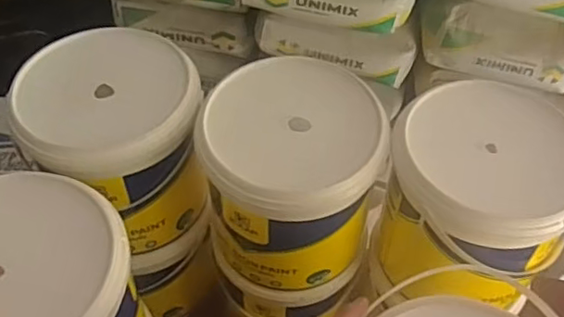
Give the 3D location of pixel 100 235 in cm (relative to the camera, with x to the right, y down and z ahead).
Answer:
(-14.4, 6.1, 47.4)

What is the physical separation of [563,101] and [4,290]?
1.210 meters

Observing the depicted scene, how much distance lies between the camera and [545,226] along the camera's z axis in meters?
0.500

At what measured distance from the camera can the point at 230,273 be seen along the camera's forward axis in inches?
26.86

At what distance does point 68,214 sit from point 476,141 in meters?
0.373

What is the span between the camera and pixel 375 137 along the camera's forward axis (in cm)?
54.9

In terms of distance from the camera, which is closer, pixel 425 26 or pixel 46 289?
pixel 46 289

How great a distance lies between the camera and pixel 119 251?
0.471 metres

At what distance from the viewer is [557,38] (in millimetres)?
1195

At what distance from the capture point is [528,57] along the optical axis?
1217 mm

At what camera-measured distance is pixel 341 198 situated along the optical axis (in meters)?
0.521

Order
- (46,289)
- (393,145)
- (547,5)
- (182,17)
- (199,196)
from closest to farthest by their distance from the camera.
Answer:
(46,289)
(393,145)
(199,196)
(547,5)
(182,17)

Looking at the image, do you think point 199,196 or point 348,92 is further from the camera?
point 199,196

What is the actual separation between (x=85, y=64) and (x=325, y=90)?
24.9 centimetres

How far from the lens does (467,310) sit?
0.428 meters

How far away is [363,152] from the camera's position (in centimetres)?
53.8

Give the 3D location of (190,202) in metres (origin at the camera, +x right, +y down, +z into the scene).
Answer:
(-0.105, 0.050, 0.678)

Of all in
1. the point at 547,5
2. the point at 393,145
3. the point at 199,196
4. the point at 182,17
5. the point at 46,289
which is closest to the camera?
the point at 46,289

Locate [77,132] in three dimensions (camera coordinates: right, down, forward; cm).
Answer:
(-19.3, -2.5, 56.0)

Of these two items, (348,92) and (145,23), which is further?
(145,23)

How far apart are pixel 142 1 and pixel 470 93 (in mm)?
984

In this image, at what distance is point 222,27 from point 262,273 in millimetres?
870

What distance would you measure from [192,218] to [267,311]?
0.470 feet
